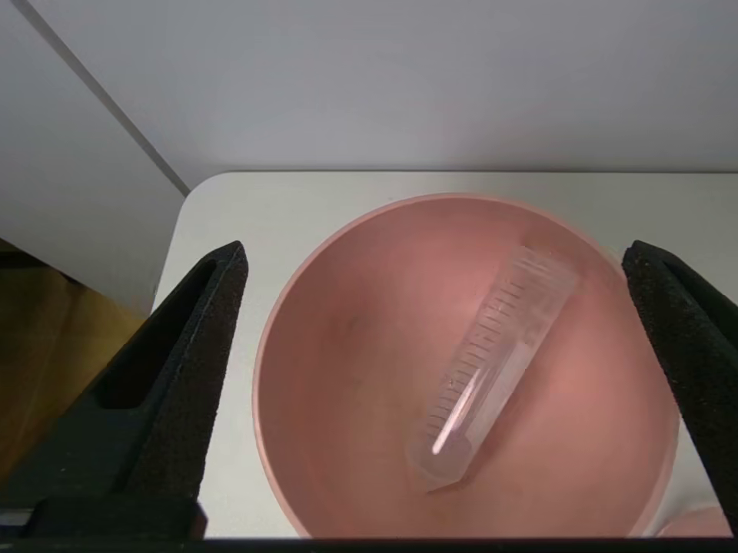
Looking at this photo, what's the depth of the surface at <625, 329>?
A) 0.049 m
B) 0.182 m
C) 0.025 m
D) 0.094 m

B)

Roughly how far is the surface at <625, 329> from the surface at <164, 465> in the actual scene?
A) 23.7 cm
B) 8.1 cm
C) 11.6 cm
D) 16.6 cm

D)

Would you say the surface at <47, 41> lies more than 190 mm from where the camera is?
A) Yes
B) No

A)

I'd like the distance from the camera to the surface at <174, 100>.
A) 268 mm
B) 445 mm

A)

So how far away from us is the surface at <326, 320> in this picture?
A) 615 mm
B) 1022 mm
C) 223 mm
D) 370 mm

C)

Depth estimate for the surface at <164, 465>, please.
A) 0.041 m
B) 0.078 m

B)

